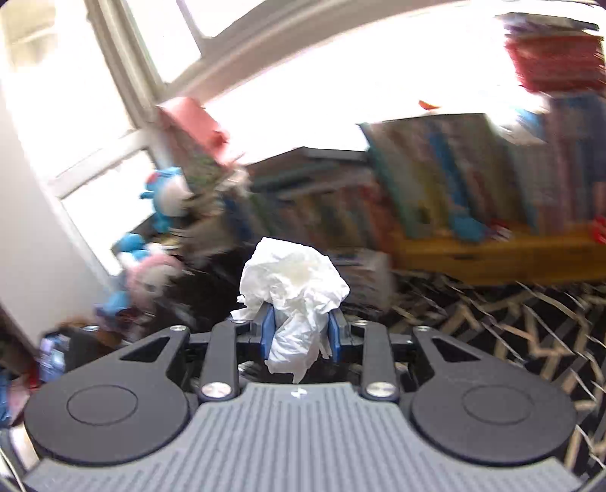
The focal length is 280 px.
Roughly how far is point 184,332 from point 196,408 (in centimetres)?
3.6

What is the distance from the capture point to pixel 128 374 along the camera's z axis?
0.054 m

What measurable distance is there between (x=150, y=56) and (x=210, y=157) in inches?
22.39

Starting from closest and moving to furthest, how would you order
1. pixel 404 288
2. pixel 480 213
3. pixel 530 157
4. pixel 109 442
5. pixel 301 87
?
pixel 109 442 → pixel 530 157 → pixel 480 213 → pixel 404 288 → pixel 301 87

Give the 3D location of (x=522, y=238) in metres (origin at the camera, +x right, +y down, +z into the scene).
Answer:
(0.379, -0.002, 0.370)

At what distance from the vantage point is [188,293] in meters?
0.428

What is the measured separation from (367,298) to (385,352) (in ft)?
1.537

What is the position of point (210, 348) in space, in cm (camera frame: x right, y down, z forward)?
(-2.6, 3.1, 7.4)

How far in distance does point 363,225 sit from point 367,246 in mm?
47

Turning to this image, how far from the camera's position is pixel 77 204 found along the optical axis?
0.674 meters

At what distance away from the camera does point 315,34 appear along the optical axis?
474 mm

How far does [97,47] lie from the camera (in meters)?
0.675

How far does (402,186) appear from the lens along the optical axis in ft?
1.557

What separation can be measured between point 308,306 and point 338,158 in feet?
1.321

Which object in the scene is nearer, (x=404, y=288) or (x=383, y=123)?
(x=383, y=123)

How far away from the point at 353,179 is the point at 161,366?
1.493 ft

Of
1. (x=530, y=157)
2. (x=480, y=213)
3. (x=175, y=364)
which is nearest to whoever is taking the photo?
(x=175, y=364)

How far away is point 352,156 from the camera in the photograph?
46.4 centimetres

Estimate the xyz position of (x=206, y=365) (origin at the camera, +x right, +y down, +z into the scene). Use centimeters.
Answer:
(-2.4, 3.3, 6.6)

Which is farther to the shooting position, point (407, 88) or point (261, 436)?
point (407, 88)

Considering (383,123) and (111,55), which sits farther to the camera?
(111,55)

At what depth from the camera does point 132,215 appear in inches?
33.39

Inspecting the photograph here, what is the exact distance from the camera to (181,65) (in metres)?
0.733
